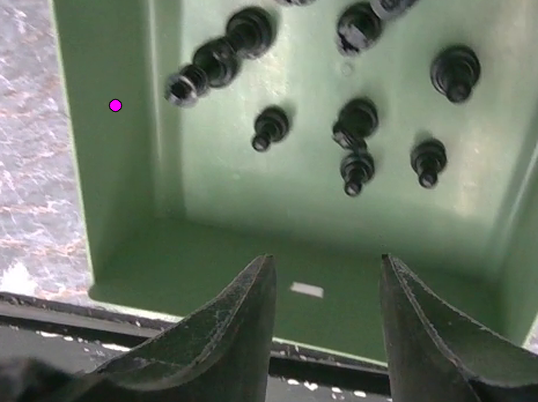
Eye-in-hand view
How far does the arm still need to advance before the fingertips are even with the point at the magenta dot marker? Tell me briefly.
Approx. 0.081 m.
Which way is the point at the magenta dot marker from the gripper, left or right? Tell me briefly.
Left, no doubt.
